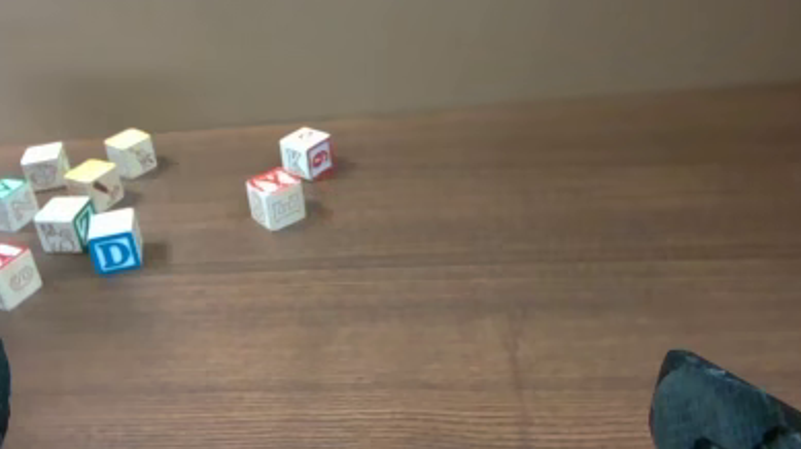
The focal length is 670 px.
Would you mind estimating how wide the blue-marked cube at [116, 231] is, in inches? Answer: Roughly 1.3 inches
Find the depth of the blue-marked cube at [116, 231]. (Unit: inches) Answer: Roughly 17.2 inches
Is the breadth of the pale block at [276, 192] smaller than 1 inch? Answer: No
